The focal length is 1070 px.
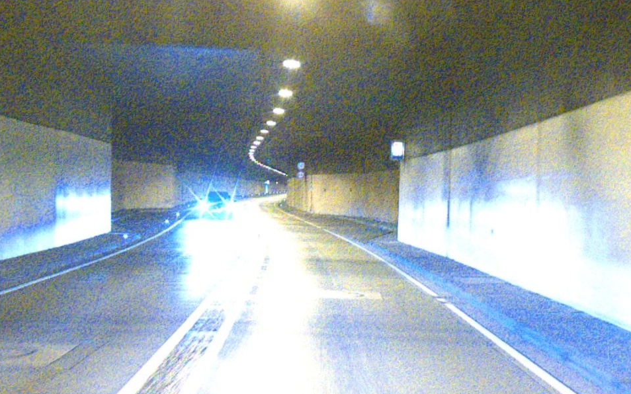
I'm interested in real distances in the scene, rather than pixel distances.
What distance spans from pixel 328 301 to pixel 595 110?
4.65m

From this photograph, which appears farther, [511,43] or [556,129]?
[511,43]

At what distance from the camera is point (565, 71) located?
1531 centimetres

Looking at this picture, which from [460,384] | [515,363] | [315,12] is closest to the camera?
[460,384]

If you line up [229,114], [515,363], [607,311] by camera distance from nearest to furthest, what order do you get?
[515,363] < [607,311] < [229,114]

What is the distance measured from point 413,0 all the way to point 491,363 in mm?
13638

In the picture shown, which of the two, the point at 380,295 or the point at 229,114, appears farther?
the point at 229,114

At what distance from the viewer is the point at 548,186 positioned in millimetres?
16174

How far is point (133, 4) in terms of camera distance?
23198 millimetres

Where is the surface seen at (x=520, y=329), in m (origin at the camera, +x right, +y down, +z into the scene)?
(2.43, 1.50, 12.59)

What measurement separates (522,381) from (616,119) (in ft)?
15.8

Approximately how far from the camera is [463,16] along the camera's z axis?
2111cm

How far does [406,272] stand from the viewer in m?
22.0

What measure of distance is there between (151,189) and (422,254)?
4558cm

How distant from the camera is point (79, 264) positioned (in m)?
21.9

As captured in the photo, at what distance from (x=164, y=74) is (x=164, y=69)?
1365mm

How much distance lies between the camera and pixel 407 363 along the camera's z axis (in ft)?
32.6

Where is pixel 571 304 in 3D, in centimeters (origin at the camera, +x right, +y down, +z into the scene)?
(343, 138, 1415)

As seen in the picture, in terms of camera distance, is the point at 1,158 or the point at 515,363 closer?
the point at 515,363

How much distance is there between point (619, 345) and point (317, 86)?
26.3 meters

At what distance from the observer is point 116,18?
24.1 meters

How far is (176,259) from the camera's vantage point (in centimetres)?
2419

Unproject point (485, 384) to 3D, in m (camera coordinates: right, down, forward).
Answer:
(1.43, 1.50, 8.89)
